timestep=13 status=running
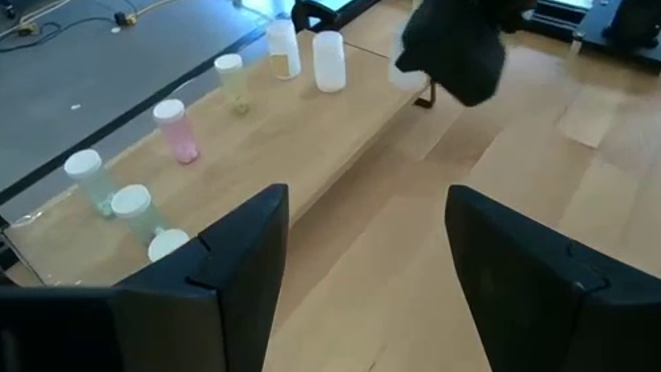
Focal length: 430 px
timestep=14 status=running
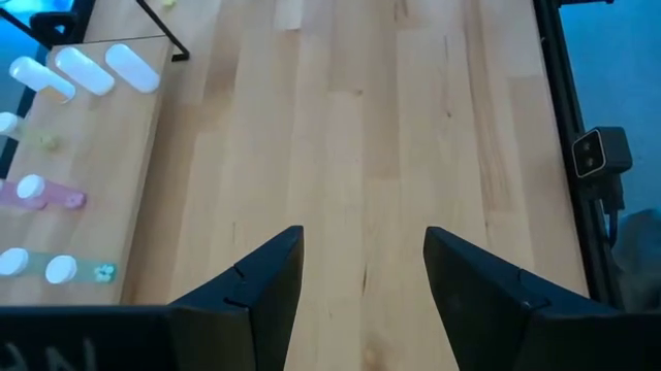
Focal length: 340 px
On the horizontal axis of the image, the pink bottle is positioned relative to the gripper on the left.
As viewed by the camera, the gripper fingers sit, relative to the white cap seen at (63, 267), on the right.
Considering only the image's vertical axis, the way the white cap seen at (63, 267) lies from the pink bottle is down.
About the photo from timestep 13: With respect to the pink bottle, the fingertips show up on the right side of the frame.
